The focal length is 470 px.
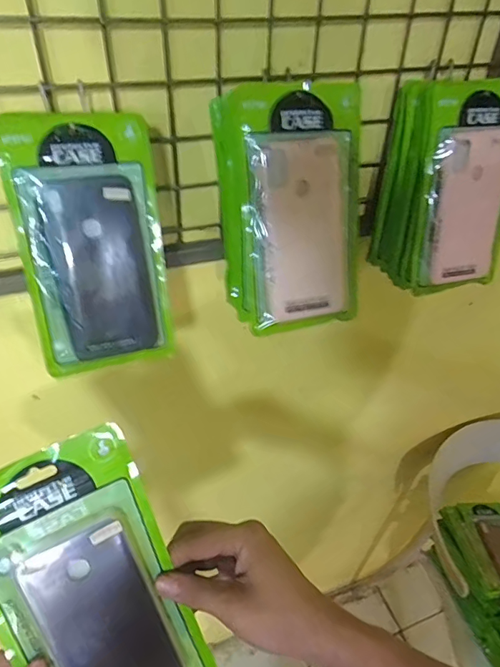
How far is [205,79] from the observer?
442 mm

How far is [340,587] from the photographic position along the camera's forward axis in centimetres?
147.6

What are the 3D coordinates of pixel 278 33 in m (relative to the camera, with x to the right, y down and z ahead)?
(0.027, -0.280, 0.439)

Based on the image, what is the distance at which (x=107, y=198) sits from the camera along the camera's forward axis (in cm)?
39.0

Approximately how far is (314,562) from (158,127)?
1381 millimetres

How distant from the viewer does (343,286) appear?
17.61 inches

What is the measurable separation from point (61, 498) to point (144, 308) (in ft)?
0.600

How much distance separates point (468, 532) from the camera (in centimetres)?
102.0

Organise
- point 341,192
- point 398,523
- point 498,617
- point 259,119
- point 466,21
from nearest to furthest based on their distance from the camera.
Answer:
point 259,119, point 341,192, point 466,21, point 498,617, point 398,523

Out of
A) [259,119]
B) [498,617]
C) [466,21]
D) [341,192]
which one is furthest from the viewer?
[498,617]

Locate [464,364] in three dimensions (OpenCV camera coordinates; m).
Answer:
(0.636, 0.092, 1.372)

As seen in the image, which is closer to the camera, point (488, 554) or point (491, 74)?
point (491, 74)

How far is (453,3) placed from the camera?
0.470 m

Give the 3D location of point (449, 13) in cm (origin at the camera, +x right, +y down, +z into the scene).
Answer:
(20.2, -32.4, 46.9)

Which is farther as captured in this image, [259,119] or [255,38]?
[255,38]

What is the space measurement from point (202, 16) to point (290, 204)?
17.9cm

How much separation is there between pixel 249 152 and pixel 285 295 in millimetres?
126

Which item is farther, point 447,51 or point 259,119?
point 447,51

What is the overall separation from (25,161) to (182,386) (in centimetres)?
39.9

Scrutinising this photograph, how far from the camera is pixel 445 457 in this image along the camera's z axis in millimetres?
1182

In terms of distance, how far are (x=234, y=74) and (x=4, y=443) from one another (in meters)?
0.535

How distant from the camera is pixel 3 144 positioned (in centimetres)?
35.8

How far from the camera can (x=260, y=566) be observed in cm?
32.8
